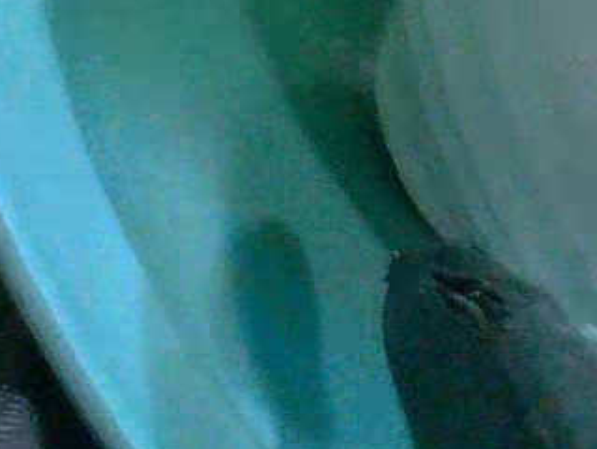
How far back from the lens is the spot at [225, 281]? Roughly is fine. Answer: Around 11 centimetres.
Tell me: the spot at [502, 397] or the spot at [382, 201], which is nearer the camera? Answer: The spot at [502, 397].
Can you tell me which is farther away, the spot at [133, 350] or the spot at [83, 36]? Answer: The spot at [83, 36].
How far does the camera sit from the spot at [592, 72]? Roughly is fine. Answer: Around 9 centimetres.
